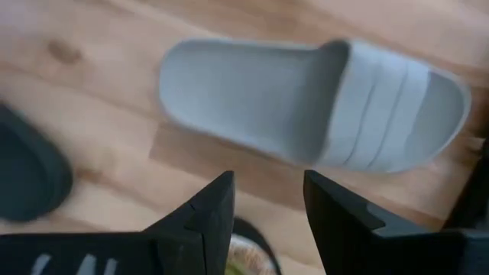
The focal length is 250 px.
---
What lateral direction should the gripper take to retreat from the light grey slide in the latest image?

Left.

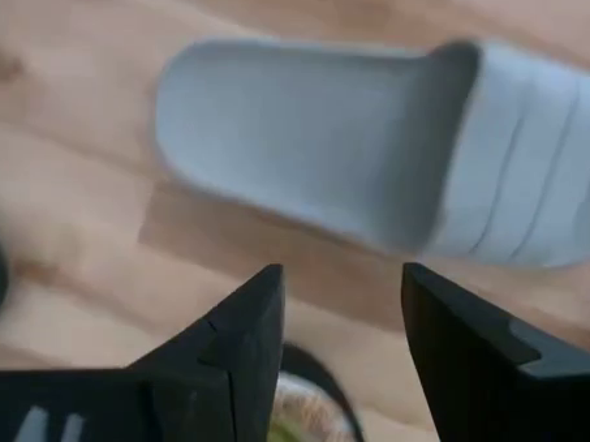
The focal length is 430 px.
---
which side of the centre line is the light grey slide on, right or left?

Right.

